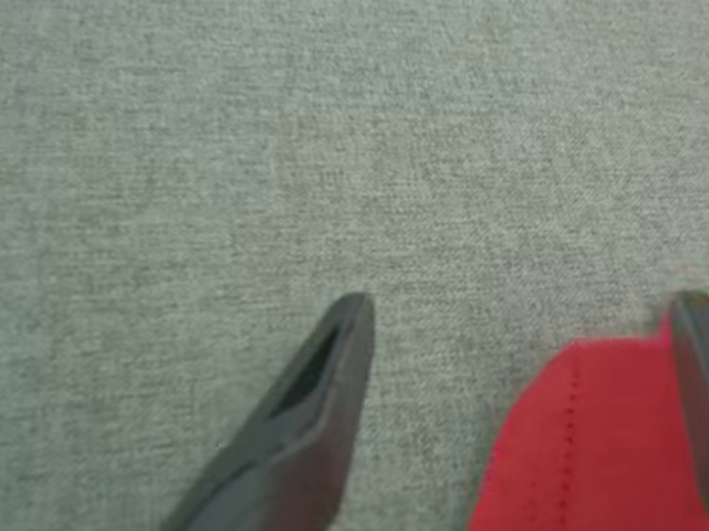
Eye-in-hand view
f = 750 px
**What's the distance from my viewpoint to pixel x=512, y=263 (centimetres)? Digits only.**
14.2

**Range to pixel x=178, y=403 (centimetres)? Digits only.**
12.4

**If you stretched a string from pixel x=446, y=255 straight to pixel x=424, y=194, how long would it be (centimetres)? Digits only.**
1.4

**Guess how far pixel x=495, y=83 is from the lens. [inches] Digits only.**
6.4

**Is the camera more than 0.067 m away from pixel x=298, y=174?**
yep

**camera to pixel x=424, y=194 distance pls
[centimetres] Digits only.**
14.7

